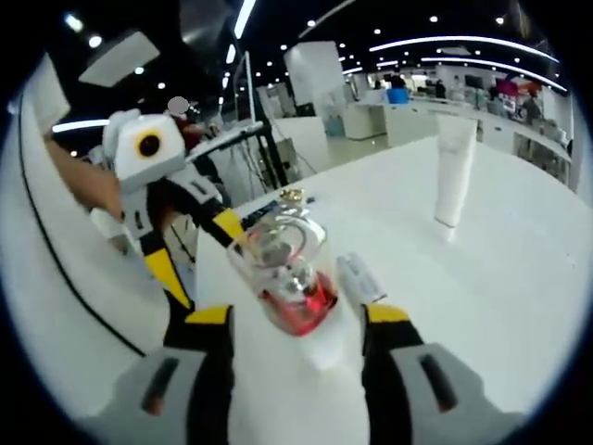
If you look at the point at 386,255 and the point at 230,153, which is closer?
the point at 386,255

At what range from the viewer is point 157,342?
198 millimetres

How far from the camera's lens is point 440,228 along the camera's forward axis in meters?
0.24

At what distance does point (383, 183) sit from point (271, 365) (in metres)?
0.43

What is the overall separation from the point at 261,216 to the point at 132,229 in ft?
1.03

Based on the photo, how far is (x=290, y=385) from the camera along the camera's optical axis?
14.4 centimetres

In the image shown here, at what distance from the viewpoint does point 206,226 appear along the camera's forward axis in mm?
171

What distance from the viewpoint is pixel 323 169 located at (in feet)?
6.92

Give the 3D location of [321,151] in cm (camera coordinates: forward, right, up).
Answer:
(200.3, 25.0, 74.5)

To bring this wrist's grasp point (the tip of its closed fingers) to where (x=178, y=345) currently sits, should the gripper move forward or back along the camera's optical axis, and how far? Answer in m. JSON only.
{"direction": "back", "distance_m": 0.073}

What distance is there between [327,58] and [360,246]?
4.95 metres

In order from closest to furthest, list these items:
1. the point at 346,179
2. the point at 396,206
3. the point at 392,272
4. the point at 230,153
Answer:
the point at 392,272 < the point at 396,206 < the point at 346,179 < the point at 230,153

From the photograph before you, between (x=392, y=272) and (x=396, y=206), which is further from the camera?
(x=396, y=206)

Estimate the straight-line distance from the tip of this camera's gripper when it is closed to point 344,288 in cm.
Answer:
11.9

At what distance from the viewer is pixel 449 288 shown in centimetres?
17.7

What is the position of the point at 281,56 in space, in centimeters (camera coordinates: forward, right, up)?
(380.8, -44.7, 440.5)

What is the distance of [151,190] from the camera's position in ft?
0.50

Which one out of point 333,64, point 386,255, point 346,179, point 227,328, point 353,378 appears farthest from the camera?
point 333,64

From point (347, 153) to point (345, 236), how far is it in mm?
2817

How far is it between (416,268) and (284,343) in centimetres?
19.3

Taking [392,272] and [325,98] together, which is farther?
[325,98]

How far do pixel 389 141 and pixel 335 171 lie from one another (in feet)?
8.74

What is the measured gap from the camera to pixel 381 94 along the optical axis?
2.47 meters

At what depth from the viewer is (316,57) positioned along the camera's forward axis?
10.763ft

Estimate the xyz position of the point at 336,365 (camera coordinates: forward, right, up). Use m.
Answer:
(0.153, 0.039, -0.147)

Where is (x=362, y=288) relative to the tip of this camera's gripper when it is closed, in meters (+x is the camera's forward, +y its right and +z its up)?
(0.070, 0.060, -0.020)

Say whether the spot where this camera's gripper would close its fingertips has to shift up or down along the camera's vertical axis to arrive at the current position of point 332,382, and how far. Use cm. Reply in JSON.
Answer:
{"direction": "down", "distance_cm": 10.3}
